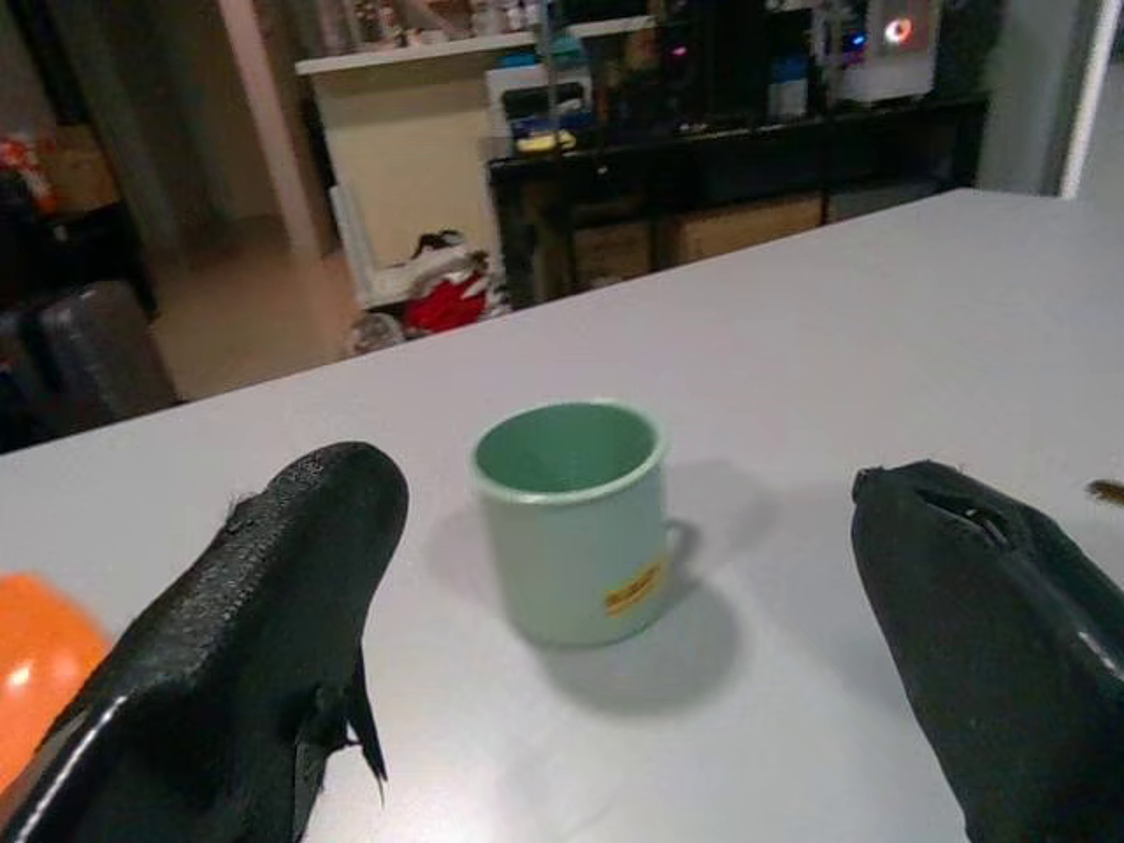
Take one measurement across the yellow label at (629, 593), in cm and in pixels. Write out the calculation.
Physical span ≈ 3.2 cm
Edge pixels: (608, 610), (667, 566)
Span in pixels = sqrt((667 - 608)^2 + (610 - 566)^2) = 74 px
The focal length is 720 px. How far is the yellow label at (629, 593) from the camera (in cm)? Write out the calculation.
Depth = focal length * physical span / span in pixels = 720 * 3.2 / 74 = 31.1 cm
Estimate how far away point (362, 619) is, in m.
0.091
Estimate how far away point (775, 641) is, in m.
0.295
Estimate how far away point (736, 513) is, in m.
0.370
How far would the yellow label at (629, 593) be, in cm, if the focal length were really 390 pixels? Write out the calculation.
Depth = focal length * physical span / span in pixels = 390 * 3.2 / 74 = 16.9 cm
